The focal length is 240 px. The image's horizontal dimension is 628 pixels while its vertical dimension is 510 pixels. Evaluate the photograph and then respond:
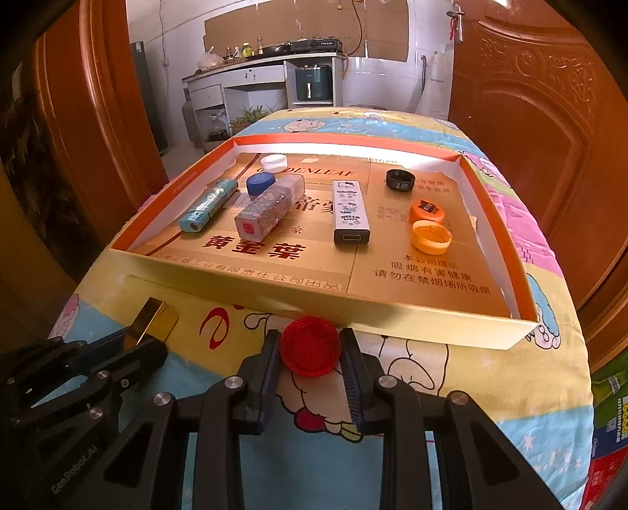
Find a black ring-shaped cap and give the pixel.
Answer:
(400, 181)

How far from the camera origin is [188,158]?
1815 millimetres

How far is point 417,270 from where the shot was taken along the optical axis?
14.5 cm

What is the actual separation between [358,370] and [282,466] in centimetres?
6.1

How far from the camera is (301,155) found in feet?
0.921

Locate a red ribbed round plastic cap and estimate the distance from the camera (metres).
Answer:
[309,345], 0.117 metres

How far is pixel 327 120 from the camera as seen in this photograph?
423 millimetres

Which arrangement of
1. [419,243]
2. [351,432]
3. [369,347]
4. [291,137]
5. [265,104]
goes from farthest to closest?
[265,104] → [291,137] → [419,243] → [369,347] → [351,432]

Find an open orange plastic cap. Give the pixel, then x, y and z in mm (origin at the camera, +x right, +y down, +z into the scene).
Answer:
[431,236], at (88, -28, 160)

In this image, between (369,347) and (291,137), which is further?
(291,137)

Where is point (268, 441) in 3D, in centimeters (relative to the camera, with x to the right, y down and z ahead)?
(-2.1, 8.0, 9.3)

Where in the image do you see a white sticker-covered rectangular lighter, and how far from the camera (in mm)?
(351, 214), 171 mm

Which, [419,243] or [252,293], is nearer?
[252,293]

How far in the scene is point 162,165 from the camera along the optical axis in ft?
0.932

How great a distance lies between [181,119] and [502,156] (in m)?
2.820

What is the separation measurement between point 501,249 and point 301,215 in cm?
16.2

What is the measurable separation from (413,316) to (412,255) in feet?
0.212

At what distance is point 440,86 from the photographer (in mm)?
924

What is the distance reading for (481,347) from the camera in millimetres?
112

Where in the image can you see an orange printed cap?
[427,210]

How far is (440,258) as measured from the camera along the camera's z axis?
0.500ft

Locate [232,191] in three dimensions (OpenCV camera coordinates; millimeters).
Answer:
(-81, -84, 226)
